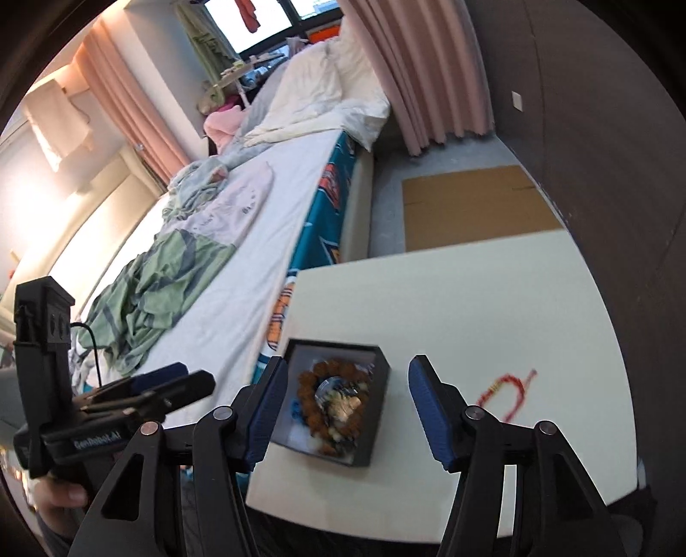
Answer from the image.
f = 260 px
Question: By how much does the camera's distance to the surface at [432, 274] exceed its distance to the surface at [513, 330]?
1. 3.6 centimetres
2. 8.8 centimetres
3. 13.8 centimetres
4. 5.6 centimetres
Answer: 2

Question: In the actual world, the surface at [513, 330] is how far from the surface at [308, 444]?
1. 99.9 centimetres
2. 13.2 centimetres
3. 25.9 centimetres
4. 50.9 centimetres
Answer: 3

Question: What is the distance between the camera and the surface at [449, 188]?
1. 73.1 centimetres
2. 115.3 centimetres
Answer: 2

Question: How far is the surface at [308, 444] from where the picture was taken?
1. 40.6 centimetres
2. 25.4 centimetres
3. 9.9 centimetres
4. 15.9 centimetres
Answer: 2

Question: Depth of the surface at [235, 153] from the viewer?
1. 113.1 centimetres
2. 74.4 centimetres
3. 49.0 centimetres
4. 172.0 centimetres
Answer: 1

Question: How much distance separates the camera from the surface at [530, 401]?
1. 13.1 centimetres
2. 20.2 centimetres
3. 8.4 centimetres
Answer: 2

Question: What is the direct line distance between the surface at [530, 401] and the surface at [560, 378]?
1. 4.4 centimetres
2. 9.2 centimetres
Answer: 1

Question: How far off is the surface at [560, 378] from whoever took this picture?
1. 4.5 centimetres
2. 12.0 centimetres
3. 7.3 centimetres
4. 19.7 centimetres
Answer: 4

